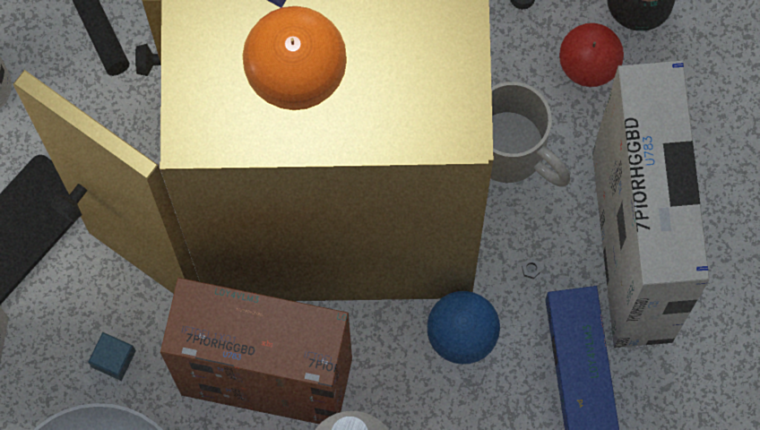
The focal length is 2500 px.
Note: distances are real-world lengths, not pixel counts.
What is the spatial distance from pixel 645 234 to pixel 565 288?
28.1cm

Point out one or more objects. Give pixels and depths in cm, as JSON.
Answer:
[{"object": "mug", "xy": [522, 135], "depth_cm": 234.3}, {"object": "cube", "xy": [112, 356], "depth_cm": 226.8}]

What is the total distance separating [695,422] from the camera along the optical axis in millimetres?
2283

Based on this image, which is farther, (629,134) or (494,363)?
(494,363)

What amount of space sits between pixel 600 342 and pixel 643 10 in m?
0.310

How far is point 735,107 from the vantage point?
235.3cm

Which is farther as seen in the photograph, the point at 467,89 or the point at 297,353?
the point at 297,353

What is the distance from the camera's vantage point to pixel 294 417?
2271 millimetres

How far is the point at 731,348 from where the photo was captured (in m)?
2.299

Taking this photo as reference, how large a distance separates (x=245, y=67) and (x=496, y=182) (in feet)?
1.871

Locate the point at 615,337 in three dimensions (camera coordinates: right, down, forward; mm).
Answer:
(214, 111, 2278)

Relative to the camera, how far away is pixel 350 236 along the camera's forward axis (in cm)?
206.1

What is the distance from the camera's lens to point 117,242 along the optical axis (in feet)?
7.375

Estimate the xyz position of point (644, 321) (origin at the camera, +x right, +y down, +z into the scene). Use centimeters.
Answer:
(23.1, 9.3, 218.3)

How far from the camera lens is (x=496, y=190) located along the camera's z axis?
2335 millimetres

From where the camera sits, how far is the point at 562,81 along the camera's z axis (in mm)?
2360

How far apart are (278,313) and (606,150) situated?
34.5 centimetres

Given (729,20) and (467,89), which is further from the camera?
(729,20)
